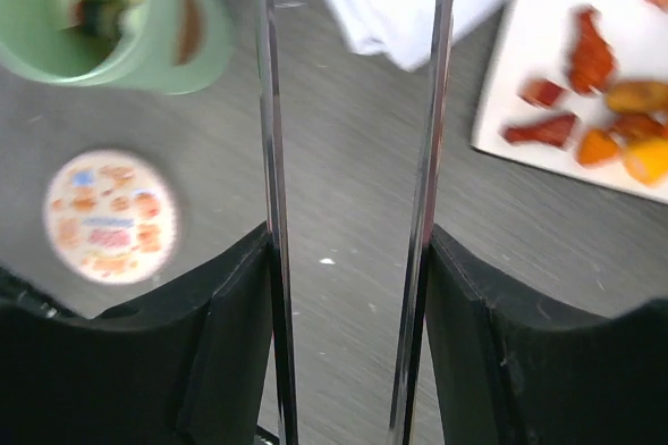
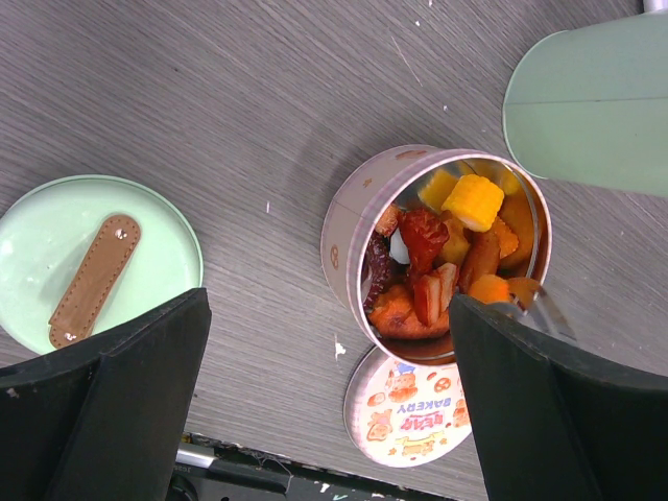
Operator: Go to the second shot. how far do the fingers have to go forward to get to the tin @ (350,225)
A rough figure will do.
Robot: 77 mm
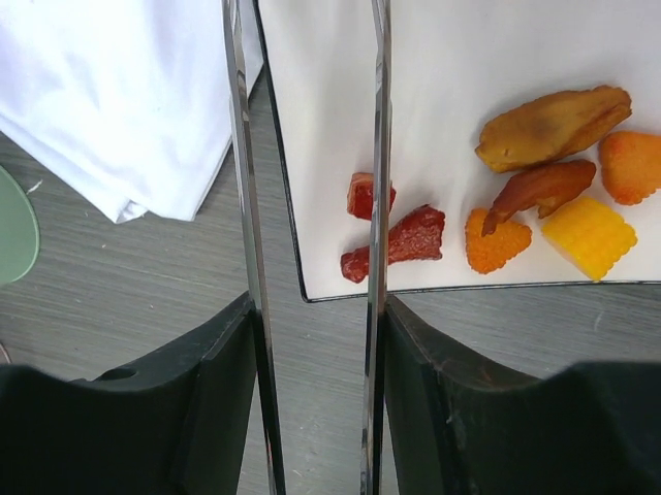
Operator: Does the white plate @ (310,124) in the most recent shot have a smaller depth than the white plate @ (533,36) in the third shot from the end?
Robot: yes
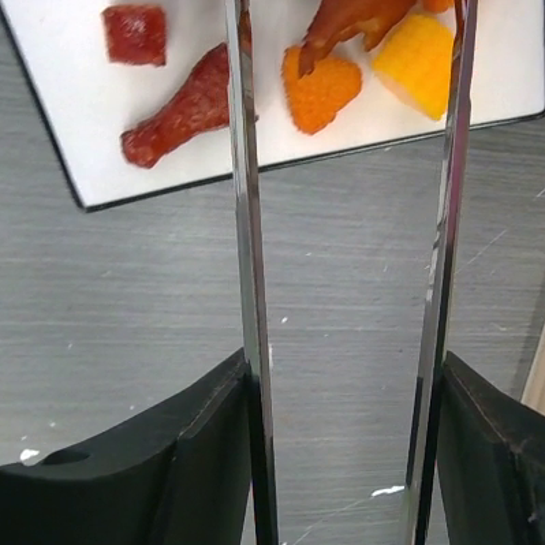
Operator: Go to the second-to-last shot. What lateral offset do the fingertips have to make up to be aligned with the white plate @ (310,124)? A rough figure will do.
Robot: 6 mm left
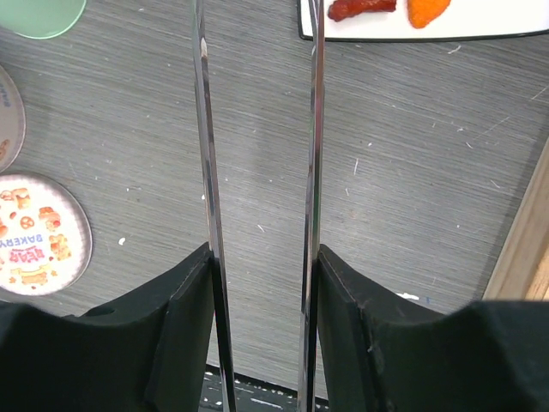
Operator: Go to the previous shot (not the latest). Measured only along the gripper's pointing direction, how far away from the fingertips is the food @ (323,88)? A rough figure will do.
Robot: 122 mm
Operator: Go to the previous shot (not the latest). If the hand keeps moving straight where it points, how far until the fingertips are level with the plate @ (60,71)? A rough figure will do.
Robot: 115 mm
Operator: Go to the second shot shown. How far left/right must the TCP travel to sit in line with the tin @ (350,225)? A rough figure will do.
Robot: 11 mm right
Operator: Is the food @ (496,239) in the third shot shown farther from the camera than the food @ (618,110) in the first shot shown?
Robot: no
